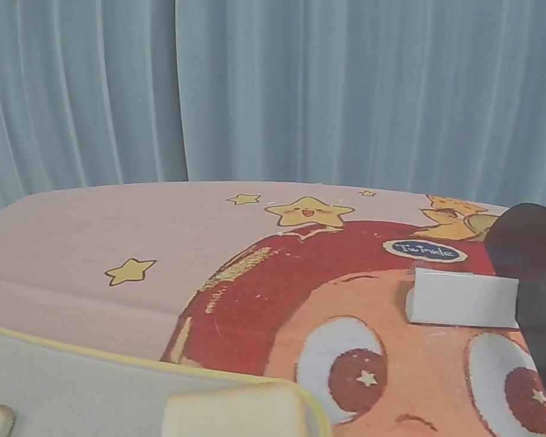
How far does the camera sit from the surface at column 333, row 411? 3.9 inches
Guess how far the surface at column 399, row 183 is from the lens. 32.6 inches
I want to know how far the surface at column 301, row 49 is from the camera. 31.1 inches
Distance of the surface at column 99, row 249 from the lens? 9.9 inches
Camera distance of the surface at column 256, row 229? 10.5 inches
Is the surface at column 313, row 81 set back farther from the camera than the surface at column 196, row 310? yep
